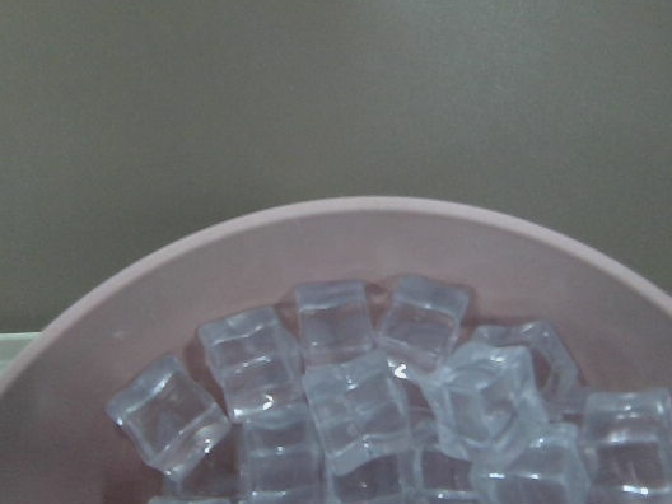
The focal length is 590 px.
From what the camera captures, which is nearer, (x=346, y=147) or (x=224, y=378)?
(x=224, y=378)

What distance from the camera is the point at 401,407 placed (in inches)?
5.94

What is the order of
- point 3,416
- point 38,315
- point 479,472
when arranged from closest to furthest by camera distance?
point 3,416
point 479,472
point 38,315

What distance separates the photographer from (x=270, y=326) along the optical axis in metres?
0.152

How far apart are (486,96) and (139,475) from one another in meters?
0.208

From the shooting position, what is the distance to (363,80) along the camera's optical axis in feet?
0.874

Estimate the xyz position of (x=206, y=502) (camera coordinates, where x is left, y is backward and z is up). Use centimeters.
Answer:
(3.3, -14.9, -6.4)

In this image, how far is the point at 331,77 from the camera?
266 mm

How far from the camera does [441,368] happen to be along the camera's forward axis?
0.154 metres

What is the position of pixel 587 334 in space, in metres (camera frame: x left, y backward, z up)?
(-0.074, -0.174, -0.024)

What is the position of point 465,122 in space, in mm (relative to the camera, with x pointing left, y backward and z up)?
(-56, -262, 56)

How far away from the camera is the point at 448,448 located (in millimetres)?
150

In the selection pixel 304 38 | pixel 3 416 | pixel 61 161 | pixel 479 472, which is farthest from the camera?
pixel 304 38

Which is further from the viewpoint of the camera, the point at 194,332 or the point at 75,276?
the point at 75,276

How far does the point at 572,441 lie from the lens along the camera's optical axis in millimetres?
150

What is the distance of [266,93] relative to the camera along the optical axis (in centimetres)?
26.3

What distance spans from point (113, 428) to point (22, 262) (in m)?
0.120

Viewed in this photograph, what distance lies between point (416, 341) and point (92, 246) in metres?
0.149

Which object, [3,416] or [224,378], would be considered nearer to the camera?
[3,416]

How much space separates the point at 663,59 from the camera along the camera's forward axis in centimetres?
27.5

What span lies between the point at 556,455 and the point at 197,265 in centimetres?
10.2

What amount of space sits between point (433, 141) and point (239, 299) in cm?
13.8

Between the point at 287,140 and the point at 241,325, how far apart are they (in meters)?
0.124
